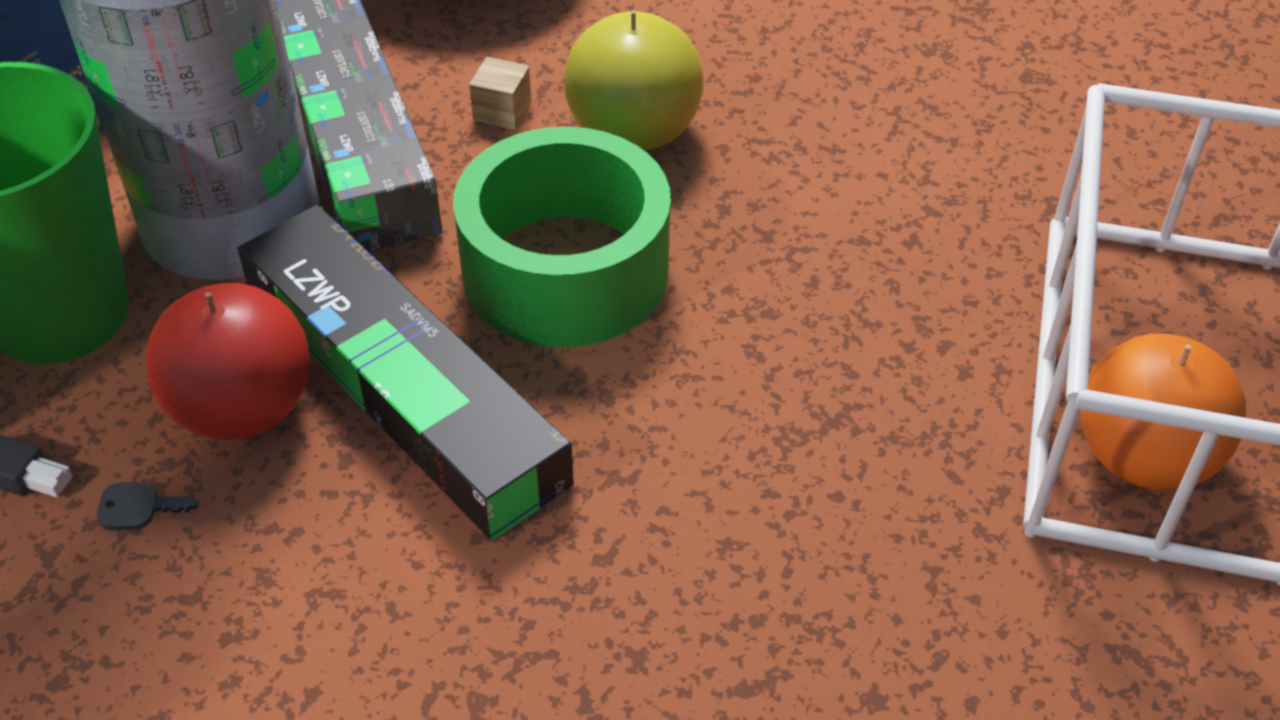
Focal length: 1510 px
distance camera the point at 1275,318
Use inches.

27.8in.

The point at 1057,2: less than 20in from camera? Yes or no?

No.

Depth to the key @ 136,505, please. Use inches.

24.8in.

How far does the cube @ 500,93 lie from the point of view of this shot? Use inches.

30.7in.

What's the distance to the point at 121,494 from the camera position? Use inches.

25.0in.

